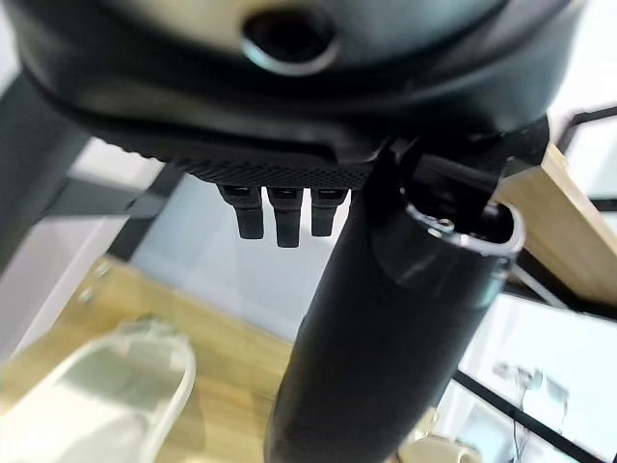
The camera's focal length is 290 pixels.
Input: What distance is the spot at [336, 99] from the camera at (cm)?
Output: 5 centimetres
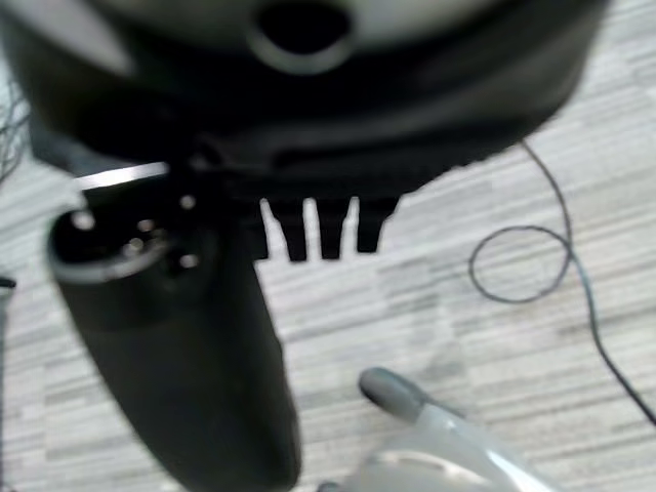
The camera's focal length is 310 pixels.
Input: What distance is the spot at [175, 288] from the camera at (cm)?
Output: 6 centimetres
